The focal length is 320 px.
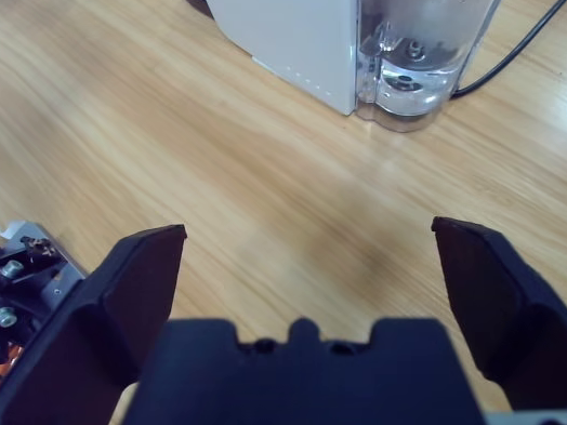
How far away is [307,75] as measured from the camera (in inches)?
11.72

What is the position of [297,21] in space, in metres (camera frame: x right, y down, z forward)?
(0.010, -0.141, 0.251)

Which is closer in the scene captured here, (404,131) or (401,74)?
(401,74)

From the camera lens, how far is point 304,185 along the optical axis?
11.70 inches

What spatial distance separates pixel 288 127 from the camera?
32.0 cm

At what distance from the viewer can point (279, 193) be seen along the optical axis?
299 millimetres

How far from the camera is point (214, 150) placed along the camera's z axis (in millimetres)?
327

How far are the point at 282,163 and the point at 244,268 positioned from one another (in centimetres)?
10.4

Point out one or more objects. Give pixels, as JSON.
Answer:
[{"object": "black cable", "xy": [531, 34]}]

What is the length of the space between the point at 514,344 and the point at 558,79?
32.3 centimetres

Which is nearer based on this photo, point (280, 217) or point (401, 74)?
point (401, 74)

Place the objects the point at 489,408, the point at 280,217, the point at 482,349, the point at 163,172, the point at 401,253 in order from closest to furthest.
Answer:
the point at 482,349 → the point at 489,408 → the point at 401,253 → the point at 280,217 → the point at 163,172

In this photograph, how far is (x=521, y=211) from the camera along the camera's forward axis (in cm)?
25.3

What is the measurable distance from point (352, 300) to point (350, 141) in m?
0.15

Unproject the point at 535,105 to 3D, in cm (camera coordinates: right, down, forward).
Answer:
(22.3, -9.5, 28.0)

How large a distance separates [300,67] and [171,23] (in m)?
0.19

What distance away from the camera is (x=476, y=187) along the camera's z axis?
0.874ft

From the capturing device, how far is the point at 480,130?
0.925 feet
